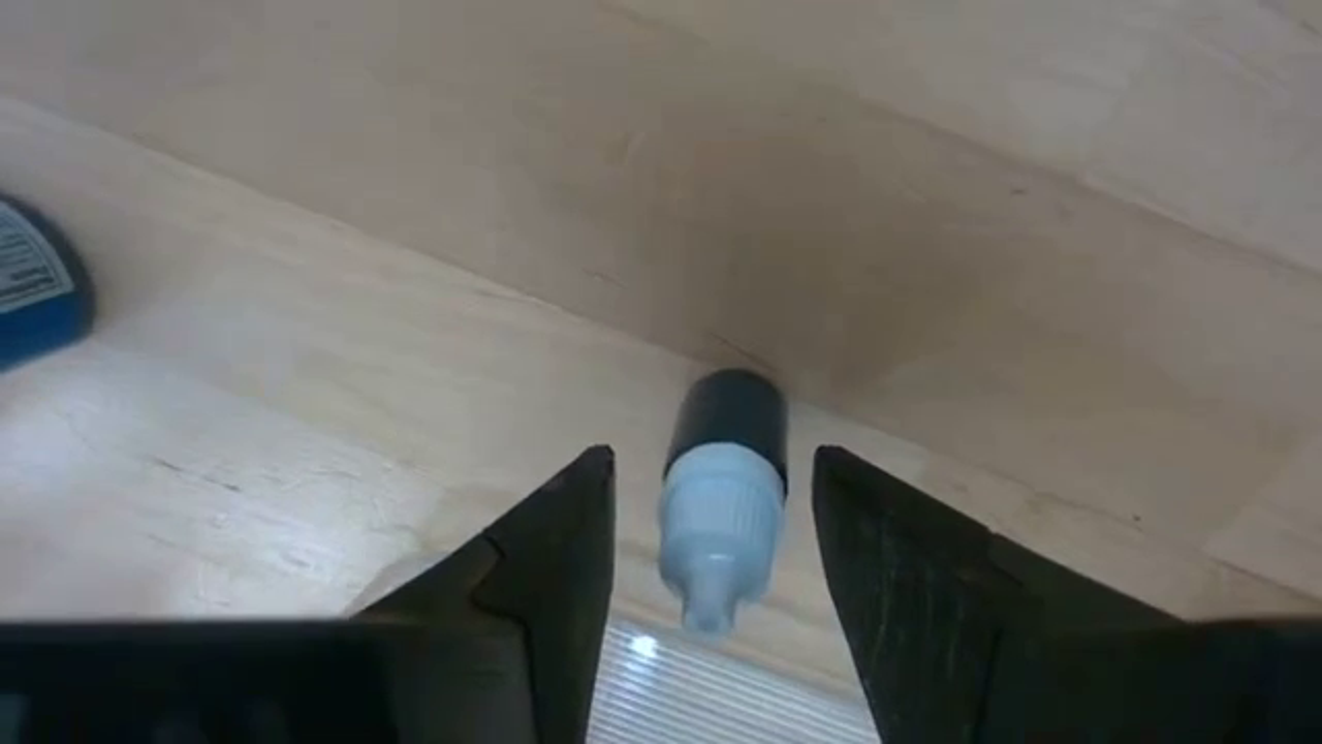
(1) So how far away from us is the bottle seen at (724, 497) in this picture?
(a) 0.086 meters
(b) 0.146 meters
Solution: a
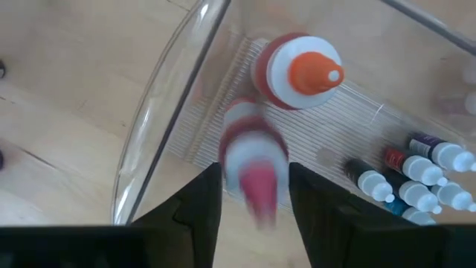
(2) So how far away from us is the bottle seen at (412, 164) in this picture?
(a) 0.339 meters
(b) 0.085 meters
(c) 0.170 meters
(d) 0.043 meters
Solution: c
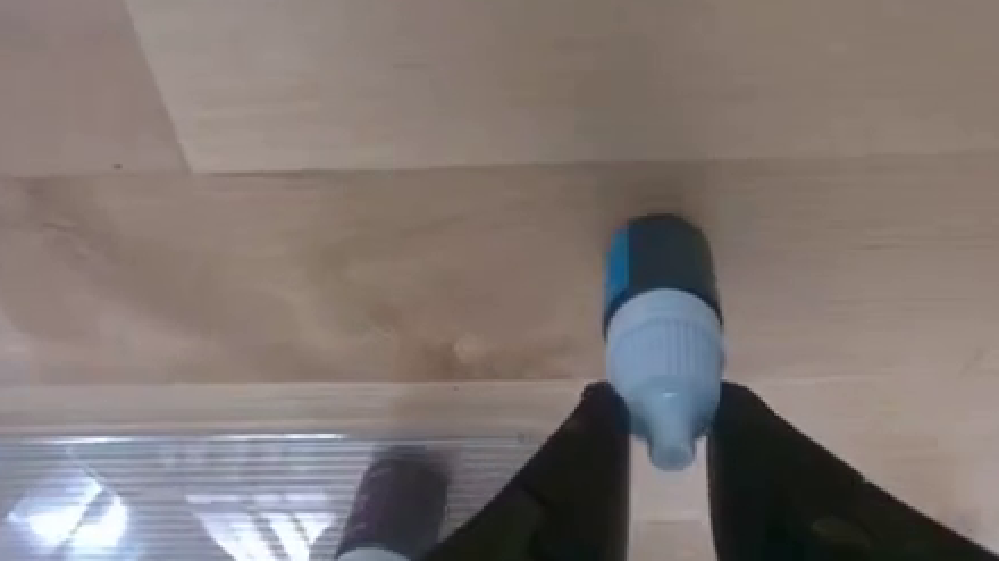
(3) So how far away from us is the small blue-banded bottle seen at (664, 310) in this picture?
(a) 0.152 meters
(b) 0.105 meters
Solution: b
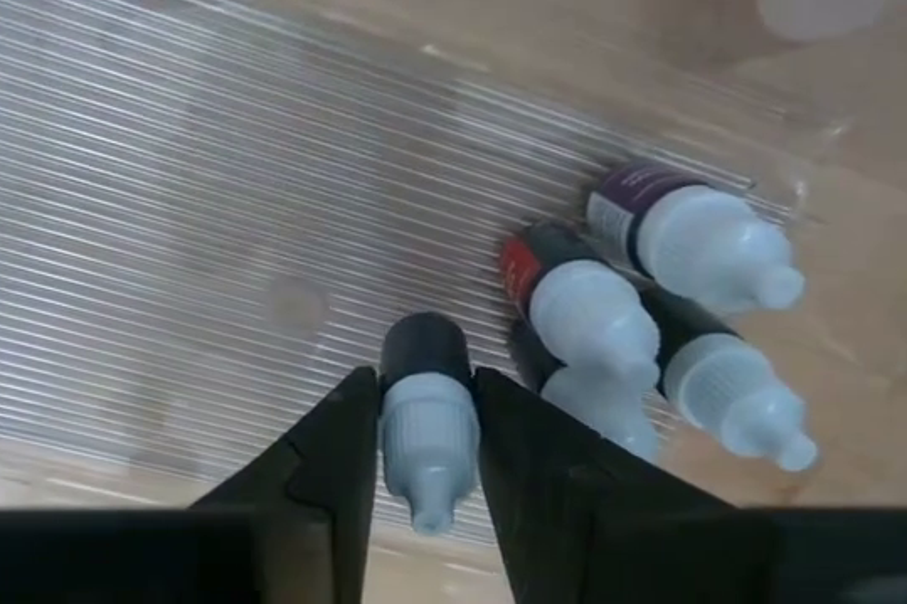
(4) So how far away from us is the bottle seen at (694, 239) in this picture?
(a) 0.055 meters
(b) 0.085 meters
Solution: b
